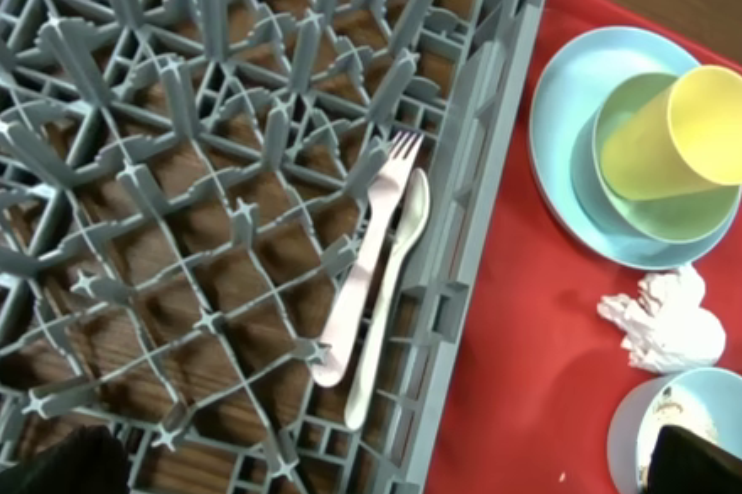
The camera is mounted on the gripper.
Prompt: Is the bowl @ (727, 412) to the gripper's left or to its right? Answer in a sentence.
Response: I'm going with right.

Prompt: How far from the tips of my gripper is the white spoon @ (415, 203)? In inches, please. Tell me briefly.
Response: Around 10.1 inches to the white spoon @ (415, 203).

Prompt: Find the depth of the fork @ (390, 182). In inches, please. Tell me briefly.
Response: Looks like 13.2 inches.

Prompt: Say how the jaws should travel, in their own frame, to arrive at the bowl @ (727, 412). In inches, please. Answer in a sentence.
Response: The gripper should go 9.3 inches right, 7.4 inches down and 8.8 inches forward.

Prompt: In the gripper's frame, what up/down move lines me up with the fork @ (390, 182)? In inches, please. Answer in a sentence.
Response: Shift 1.3 inches down.

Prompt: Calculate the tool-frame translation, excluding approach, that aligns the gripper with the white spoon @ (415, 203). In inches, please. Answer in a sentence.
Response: You'd move 0.6 inches right and 1.8 inches down.

